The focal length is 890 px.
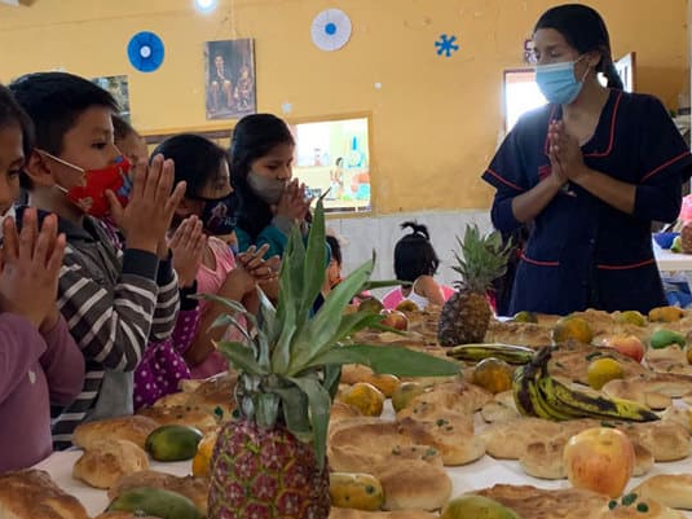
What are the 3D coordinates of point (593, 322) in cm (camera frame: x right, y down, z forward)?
(82, 21, 308)

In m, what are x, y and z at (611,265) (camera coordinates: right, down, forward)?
(1.00, 0.02, 3.51)

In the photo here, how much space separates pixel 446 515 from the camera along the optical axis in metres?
1.35

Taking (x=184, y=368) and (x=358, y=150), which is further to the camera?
(x=358, y=150)

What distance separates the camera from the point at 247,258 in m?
2.92

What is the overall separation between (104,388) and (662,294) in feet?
7.52

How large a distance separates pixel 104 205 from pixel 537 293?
6.27 feet

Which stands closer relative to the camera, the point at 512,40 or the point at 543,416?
the point at 543,416

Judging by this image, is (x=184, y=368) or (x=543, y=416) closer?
(x=543, y=416)

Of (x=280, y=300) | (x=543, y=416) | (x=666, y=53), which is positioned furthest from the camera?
(x=666, y=53)

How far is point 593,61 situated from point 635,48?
5.25 m

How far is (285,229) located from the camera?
3.76m

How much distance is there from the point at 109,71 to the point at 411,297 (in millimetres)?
5548

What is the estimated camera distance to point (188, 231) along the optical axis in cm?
259

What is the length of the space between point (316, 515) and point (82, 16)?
361 inches

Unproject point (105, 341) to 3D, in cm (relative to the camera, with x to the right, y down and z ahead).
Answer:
(-57, 19, 208)

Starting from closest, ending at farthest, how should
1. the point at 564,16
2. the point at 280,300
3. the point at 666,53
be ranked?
the point at 280,300
the point at 564,16
the point at 666,53

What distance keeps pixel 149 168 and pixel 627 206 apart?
1864 mm

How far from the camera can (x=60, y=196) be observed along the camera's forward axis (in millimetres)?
2290

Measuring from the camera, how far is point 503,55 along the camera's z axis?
8613mm

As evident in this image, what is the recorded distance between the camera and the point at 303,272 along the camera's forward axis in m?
1.22

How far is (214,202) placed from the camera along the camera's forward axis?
334 cm

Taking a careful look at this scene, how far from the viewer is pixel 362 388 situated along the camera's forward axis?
7.00 feet
